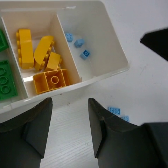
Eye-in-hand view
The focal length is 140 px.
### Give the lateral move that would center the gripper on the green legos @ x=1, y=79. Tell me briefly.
Approximately 120 millimetres to the left.

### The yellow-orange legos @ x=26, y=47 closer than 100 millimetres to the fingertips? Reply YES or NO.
NO

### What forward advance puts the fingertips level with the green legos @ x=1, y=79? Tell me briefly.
About 71 millimetres along the axis.

